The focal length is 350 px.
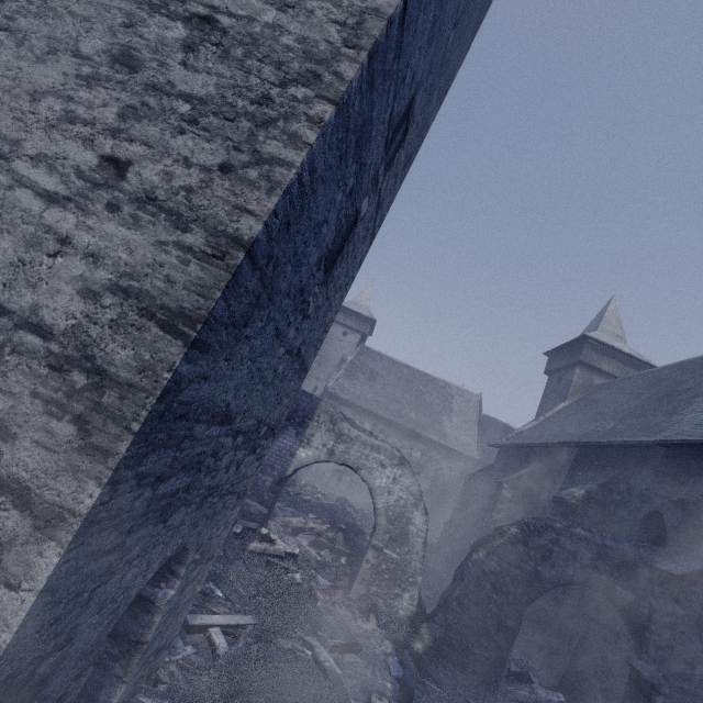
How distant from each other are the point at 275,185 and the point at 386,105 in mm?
1955

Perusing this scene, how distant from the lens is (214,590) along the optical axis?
6.36m

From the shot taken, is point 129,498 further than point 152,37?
No

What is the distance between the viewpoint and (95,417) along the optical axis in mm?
1735

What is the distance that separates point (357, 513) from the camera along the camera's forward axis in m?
21.9

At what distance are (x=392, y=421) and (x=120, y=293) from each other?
89.0 ft

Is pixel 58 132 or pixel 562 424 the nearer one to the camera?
pixel 58 132

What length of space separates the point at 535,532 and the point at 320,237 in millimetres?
8548

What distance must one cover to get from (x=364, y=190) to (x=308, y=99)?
164 cm

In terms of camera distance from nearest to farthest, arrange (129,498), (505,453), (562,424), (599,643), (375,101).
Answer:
(129,498) < (375,101) < (599,643) < (562,424) < (505,453)

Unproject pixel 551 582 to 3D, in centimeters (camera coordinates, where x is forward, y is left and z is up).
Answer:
(782, -446, -515)

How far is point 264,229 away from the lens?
2.07 m

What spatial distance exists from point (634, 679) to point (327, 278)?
9366 millimetres

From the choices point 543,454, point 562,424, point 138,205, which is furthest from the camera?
point 562,424

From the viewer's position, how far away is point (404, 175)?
236 inches

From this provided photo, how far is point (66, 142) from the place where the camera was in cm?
217

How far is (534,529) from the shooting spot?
8156 mm

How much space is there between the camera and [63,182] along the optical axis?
209 centimetres

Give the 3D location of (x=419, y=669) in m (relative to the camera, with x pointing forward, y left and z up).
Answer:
(7.14, -1.37, -6.46)

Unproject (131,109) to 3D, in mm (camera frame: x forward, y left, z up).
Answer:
(2242, 1405, 1545)

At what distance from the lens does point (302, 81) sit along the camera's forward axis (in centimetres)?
233

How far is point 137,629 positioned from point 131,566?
1.80m

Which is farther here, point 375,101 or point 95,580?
point 375,101
